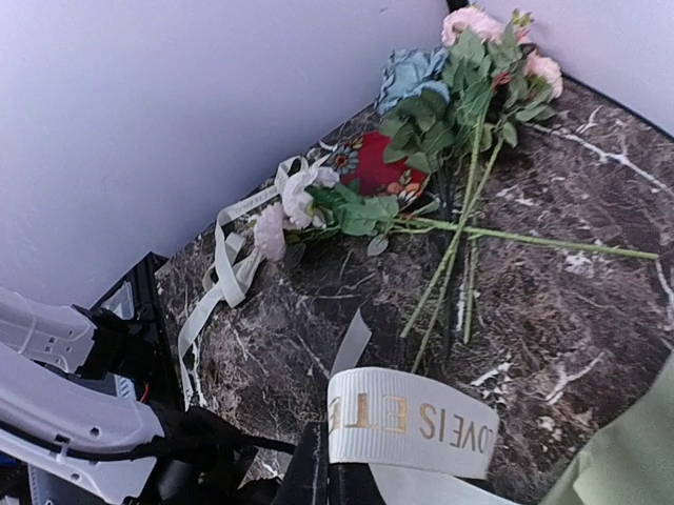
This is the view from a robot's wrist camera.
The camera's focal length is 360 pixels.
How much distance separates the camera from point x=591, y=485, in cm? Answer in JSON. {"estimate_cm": 13.5}
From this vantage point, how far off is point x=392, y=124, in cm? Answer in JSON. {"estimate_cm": 43.5}
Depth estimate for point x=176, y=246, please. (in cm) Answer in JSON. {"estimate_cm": 62.2}
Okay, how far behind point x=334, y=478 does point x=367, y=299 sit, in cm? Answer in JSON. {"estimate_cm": 31.7}
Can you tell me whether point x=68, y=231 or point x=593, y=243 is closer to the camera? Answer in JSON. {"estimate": "point x=593, y=243"}
